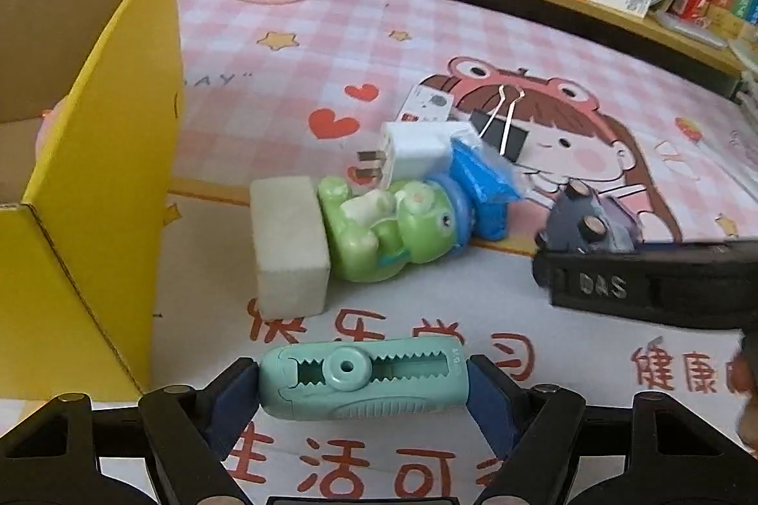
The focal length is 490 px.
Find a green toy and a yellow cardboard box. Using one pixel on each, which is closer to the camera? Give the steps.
Green toy: at (380, 232), depth ≈ 21.3 cm
Yellow cardboard box: at (25, 294), depth ≈ 11.5 cm
Depths: 11.5 < 21.3
Answer: yellow cardboard box
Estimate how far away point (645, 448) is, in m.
0.069
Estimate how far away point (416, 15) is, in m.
0.454
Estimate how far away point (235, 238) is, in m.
0.246
